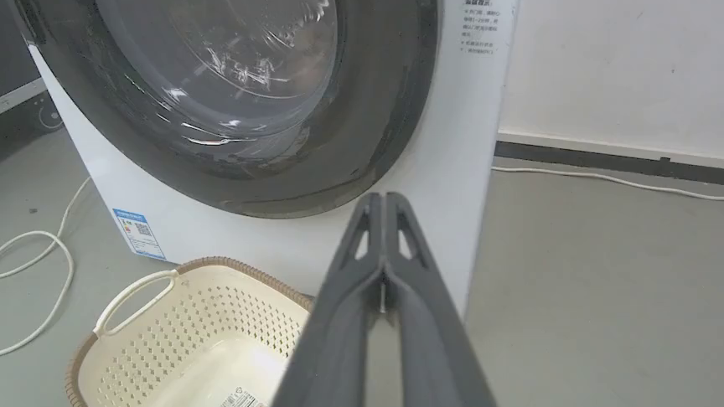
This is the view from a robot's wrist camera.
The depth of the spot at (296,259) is 63 cm.
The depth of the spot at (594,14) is 76 cm.
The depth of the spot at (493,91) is 37 cm.
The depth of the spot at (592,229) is 81 cm.
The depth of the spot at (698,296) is 67 cm.
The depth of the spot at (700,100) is 79 cm.
